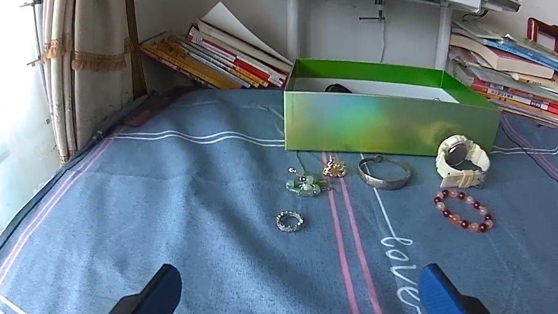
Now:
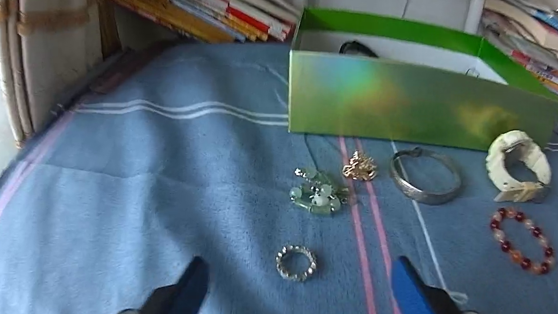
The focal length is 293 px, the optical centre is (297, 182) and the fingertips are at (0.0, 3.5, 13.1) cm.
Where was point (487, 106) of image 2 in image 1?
[436, 121]
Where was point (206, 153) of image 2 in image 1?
[227, 163]
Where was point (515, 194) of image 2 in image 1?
[457, 180]
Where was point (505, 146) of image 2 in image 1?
[447, 146]
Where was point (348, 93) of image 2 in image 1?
[329, 120]
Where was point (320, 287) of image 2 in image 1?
[306, 235]
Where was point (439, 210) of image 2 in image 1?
[393, 193]
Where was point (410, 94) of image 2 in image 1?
[378, 119]
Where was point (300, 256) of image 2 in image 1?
[292, 218]
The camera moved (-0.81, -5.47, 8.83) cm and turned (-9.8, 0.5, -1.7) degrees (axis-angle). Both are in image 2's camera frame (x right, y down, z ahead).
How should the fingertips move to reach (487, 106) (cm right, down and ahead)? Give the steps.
Same point in image 1: (436, 121)
Lens distortion: too large to triangulate
Depth by eye ≈ 20.9 cm
Right of the camera ≈ 16.5 cm
Down from the camera ≈ -6.6 cm
Offset = (right, down, depth) - fingertips = (16.5, -6.6, 20.9) - (0.0, 3.5, 13.1) = (16.5, -10.1, 7.8) cm
Between the fingers? no
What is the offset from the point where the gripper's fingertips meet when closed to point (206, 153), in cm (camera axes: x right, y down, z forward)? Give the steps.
Same point in image 1: (227, 163)
Lens distortion: small
Corrected for the turn = (227, 163) rotated by (9.8, -0.5, 1.7) degrees = (224, 109)
Parallax in y = 109 - 153 = -44 px
Pixels from centre = 109 - 182 = -73 px
Depth = (focal length · move down - pixels from centre · move ahead) / parallax = (293 · (-5.47) - (-73) · 8.83) / (-44) = (-1602.71 - (-644.59)) / (-44) = -958.12 / (-44) = 21.8 cm
Right of the camera ≈ -7.0 cm
Down from the camera ≈ -2.3 cm
Offset = (right, down, depth) - fingertips = (-7.0, -2.3, 21.8) - (0.0, 3.5, 13.1) = (-7.0, -5.8, 8.7) cm
Between the fingers? no
